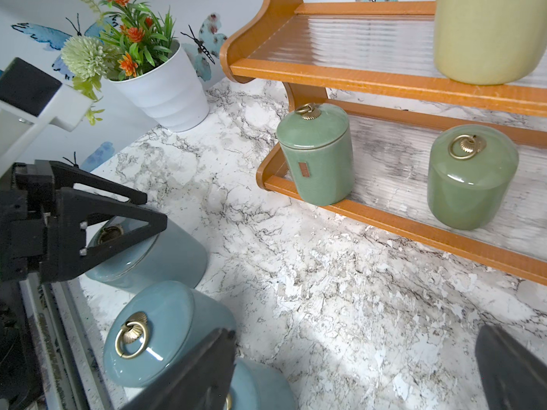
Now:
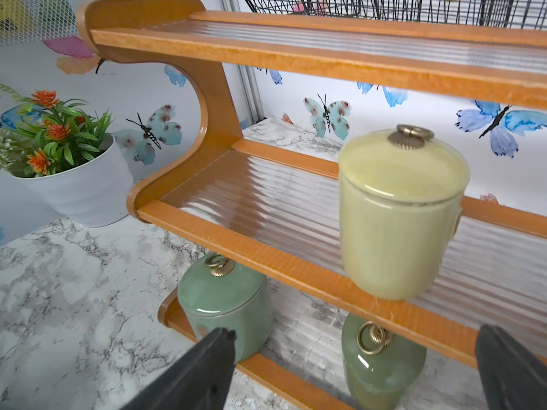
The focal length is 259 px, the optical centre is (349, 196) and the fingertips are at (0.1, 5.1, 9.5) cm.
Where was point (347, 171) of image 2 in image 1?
out of view
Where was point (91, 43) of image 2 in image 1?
out of view
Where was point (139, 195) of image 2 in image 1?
[229, 51]
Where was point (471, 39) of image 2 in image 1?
out of view
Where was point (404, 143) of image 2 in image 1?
out of view
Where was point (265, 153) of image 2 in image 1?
[329, 10]
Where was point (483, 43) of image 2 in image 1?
out of view
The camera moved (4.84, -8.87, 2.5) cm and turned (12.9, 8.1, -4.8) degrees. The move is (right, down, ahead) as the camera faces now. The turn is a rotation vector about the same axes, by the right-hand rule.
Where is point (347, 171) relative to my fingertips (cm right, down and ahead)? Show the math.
In image 1: out of view, so can't triangulate
Estimated depth ≈ 14.4 cm
Right of the camera = (x − centre x) × depth ÷ focal length = (347 − 349) × 14.4 ÷ 259 = -0.1 cm
Down from the camera = (y − centre y) × depth ÷ focal length = (171 − 196) × 14.4 ÷ 259 = -1.4 cm
Offset = (right, down, depth) − fingertips = (-0.1, -1.4, 14.4) − (0.1, 5.1, 9.5) = (-0.2, -6.5, 4.9) cm
Between the fingers? no
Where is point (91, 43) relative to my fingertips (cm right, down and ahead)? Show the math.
In image 1: out of view, so can't triangulate
Estimated depth ≈ 18.9 cm
Right of the camera ≈ -18.9 cm
Down from the camera ≈ -10.5 cm
Offset = (right, down, depth) − fingertips = (-18.9, -10.5, 18.9) − (0.1, 5.1, 9.5) = (-19.0, -15.6, 9.4) cm
Between the fingers? no
